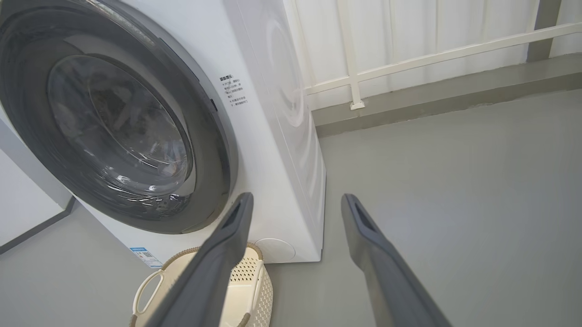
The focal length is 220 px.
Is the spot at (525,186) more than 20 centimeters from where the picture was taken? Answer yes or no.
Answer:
yes
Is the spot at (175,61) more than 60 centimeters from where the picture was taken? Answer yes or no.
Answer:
no
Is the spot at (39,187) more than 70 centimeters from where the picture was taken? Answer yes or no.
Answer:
yes
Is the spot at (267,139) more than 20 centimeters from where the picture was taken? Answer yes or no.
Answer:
yes
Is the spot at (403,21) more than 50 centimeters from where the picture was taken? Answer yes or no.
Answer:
yes
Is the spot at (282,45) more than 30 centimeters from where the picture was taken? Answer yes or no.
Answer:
yes
